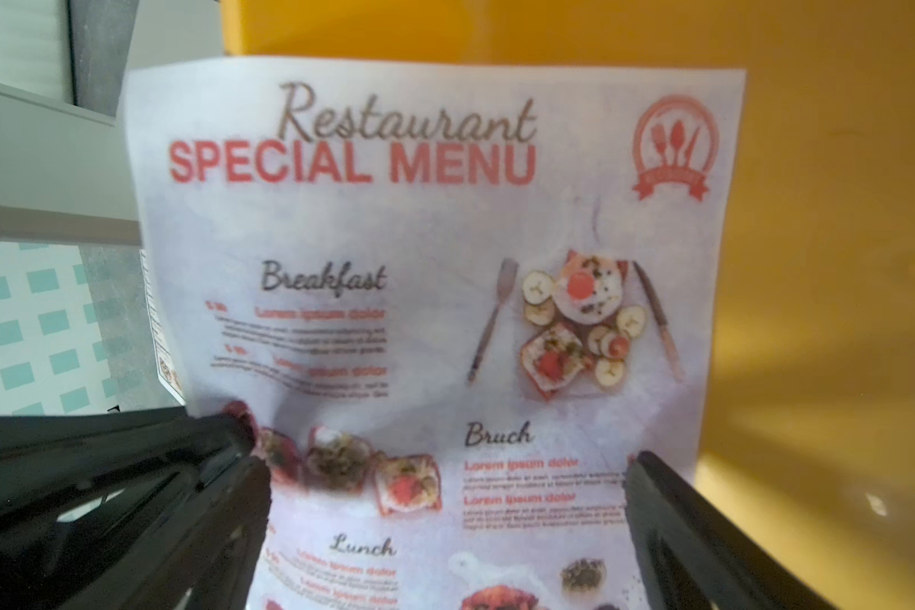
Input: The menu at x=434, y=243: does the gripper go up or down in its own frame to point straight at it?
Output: up
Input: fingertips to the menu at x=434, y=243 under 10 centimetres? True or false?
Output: true
